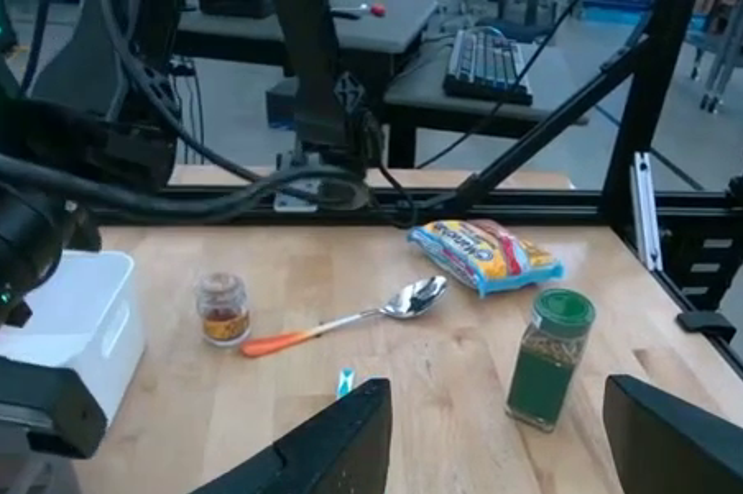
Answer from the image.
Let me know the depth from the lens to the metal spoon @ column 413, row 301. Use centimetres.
51.7
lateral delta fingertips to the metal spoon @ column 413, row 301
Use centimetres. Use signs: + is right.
-4.2
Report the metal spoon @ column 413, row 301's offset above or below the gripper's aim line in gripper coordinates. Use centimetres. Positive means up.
-12.1
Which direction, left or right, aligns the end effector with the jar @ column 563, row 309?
right
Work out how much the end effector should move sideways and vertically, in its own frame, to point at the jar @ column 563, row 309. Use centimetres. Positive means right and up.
(7.2, -7.9)
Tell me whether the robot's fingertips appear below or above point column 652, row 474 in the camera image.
above
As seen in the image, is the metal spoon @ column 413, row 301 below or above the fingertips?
above
